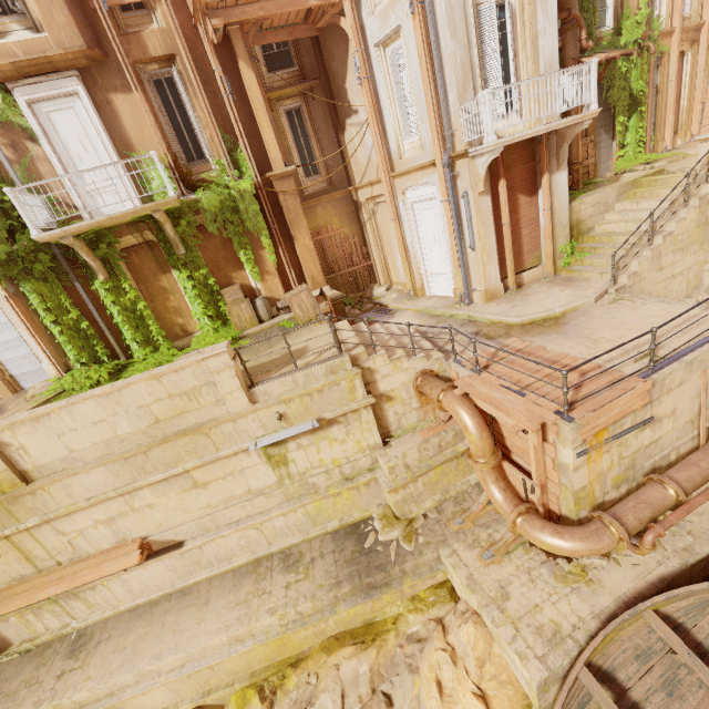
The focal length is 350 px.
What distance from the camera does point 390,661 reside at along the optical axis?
309 inches

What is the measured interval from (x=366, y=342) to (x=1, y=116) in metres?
11.3

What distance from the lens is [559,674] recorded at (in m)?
6.06

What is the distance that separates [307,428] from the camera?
8.27 meters

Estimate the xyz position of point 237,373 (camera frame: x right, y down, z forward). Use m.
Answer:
(-2.61, 0.43, 7.91)

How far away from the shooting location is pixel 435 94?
980 cm

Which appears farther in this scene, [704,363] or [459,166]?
[459,166]

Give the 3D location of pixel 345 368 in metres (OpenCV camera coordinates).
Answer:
(-0.22, 0.33, 8.47)

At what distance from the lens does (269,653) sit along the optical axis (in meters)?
8.27

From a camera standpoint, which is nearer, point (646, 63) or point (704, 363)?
point (704, 363)

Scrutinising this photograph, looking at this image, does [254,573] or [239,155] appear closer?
[254,573]

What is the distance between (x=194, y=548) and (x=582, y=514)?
906cm

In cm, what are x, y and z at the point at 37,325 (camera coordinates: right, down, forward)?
(-958, -89, 1070)

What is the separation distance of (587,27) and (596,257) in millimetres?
8821

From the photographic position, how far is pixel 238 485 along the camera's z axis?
29.3ft

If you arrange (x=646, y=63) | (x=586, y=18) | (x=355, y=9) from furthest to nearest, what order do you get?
(x=646, y=63) → (x=586, y=18) → (x=355, y=9)

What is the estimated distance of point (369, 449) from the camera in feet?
30.6

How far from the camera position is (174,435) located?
807 centimetres

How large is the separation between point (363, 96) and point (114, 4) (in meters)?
7.06

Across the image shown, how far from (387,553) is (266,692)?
13.4ft

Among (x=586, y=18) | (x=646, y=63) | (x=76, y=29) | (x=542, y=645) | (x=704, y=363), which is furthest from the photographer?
(x=646, y=63)

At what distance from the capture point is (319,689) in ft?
25.5

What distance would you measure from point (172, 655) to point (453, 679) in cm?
608
